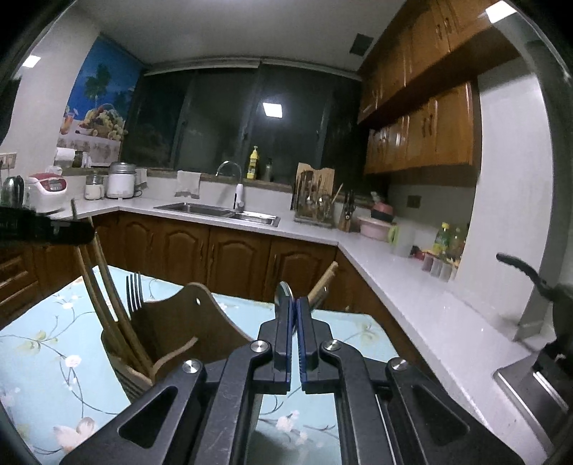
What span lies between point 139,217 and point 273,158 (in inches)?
45.19

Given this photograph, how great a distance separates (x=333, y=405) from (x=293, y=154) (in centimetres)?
179.9

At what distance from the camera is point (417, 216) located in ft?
4.315

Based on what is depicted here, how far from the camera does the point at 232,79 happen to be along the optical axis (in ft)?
5.235

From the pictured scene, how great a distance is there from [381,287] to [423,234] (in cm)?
84.6

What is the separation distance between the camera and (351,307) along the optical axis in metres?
0.812

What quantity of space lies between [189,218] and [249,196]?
613mm

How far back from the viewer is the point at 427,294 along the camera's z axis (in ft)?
1.950

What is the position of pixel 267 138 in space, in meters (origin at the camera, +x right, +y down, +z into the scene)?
(-0.204, -0.917, 1.730)

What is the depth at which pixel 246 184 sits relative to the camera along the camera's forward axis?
1.638 meters

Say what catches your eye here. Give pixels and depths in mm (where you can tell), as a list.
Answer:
- holder (179, 322): 180 mm
- metal fork (134, 292)
- sink (222, 211)

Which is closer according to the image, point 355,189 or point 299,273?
point 299,273

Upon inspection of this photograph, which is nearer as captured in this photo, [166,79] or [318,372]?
[318,372]

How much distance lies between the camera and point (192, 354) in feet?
0.538

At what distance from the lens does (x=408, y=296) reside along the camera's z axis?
22.18 inches

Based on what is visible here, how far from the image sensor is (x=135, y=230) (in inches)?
46.01

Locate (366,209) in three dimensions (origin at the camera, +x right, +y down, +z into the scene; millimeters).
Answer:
(600, -284, 1665)

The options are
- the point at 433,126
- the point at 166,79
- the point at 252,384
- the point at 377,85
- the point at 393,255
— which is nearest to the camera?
the point at 252,384
